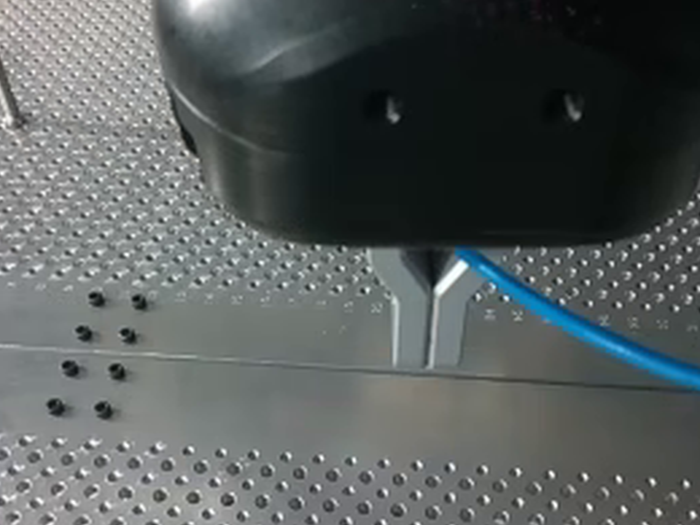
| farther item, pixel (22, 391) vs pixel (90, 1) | pixel (90, 1) |
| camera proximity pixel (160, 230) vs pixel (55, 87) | pixel (160, 230) |
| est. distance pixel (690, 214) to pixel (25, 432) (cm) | 51.0 |
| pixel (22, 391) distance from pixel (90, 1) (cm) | 48.2 |
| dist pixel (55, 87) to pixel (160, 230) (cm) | 21.8 |
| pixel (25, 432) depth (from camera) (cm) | 50.6 |
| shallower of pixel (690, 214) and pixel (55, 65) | pixel (690, 214) |
